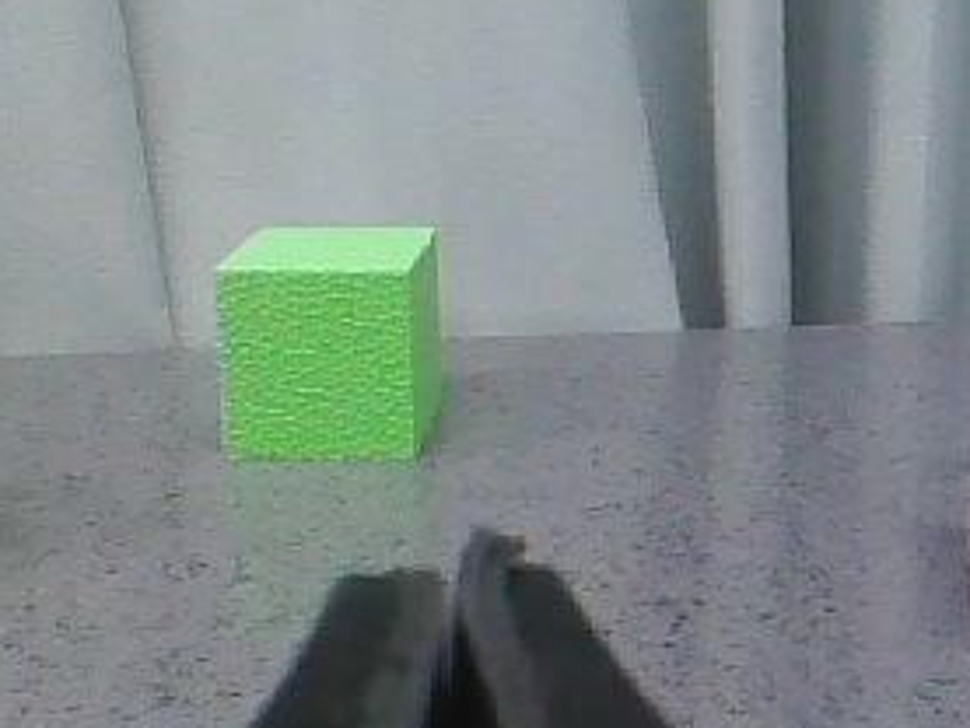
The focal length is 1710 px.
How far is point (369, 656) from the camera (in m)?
0.103
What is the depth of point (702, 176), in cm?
67.0
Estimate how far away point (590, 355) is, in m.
0.629
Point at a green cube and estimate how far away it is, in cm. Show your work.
Position in the image: (327, 309)
Endpoints: (329, 229), (329, 456)
Span in pixels = 456 - 229 = 227 px
Real span ≈ 7.3 cm
Distance = focal length · real span / span in pixels = 1710 · 7.3 / 227 = 55.0 cm
